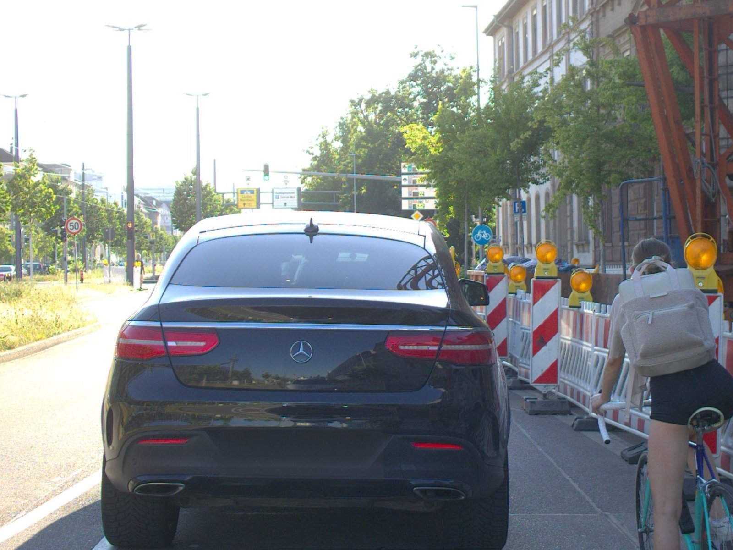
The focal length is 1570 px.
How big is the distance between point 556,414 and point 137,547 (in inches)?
306

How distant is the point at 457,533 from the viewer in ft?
25.0

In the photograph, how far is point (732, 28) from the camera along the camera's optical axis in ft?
51.8

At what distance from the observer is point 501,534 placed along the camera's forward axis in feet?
24.9

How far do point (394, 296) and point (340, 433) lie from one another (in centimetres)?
73

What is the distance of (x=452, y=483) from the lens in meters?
7.01

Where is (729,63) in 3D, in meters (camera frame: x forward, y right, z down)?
(17.63, 4.09, -2.36)

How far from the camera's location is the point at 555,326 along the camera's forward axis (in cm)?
1530

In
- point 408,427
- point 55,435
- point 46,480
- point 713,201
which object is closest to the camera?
point 408,427

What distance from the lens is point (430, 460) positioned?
706 cm

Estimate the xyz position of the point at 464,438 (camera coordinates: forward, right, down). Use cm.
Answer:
(704, 44, 73)

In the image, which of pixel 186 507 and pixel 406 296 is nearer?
pixel 406 296

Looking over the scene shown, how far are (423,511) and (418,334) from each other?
4.09 feet

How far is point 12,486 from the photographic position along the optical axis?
10102mm

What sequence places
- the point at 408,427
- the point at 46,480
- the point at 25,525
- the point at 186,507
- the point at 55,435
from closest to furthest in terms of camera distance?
the point at 408,427 → the point at 186,507 → the point at 25,525 → the point at 46,480 → the point at 55,435

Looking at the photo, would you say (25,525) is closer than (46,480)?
Yes

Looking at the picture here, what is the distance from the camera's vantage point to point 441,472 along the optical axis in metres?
6.96

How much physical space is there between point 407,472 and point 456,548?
97 centimetres

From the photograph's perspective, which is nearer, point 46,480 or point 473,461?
point 473,461

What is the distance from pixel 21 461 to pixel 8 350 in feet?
35.6

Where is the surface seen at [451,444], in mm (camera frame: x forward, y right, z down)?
(7042, 383, 754)

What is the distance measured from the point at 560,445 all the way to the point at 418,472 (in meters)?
5.94

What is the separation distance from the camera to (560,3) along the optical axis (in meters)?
60.2
